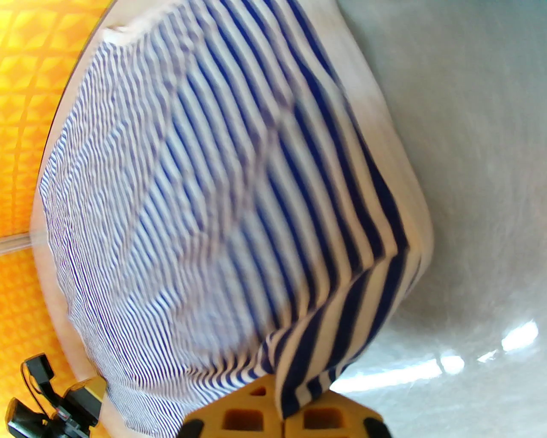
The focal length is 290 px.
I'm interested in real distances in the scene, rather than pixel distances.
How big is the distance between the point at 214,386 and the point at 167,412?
0.356 feet

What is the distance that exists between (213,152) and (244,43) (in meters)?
0.06

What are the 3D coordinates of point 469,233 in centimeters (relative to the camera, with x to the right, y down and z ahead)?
(6.4, 0.0, 7.8)

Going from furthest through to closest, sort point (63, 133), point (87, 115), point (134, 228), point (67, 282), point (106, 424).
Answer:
point (106, 424), point (67, 282), point (63, 133), point (87, 115), point (134, 228)

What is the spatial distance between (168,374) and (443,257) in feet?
0.67

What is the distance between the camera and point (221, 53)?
4.73 inches

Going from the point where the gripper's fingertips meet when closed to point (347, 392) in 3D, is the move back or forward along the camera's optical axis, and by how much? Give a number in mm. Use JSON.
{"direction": "forward", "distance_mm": 22}

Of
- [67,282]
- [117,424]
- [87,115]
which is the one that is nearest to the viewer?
[87,115]

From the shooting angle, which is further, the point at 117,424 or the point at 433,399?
the point at 117,424

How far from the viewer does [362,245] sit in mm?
99

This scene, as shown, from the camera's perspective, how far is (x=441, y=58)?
0.233ft

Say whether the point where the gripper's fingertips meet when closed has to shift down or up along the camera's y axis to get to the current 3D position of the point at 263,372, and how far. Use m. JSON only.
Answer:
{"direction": "down", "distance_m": 0.021}

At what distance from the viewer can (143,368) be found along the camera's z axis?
21.8 centimetres

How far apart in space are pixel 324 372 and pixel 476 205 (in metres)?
0.07

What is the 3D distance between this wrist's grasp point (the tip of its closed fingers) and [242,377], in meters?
0.06

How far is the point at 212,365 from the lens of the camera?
0.522 ft

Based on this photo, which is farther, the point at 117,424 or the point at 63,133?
the point at 117,424

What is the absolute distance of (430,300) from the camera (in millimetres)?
89

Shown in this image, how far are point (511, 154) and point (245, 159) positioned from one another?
0.11 metres

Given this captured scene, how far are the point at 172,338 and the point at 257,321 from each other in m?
0.08

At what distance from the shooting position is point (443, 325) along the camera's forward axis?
8.6cm

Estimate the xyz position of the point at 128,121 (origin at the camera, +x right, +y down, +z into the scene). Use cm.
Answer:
(-10.3, -7.9, 17.1)

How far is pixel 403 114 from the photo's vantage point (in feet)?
0.28

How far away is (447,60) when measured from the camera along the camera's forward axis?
7.0 centimetres

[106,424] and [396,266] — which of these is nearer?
[396,266]

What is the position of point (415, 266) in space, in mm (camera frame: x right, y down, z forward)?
(47, 11, 87)

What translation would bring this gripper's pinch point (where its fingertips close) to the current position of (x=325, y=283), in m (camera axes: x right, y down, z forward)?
(0.018, -0.029, 0.020)
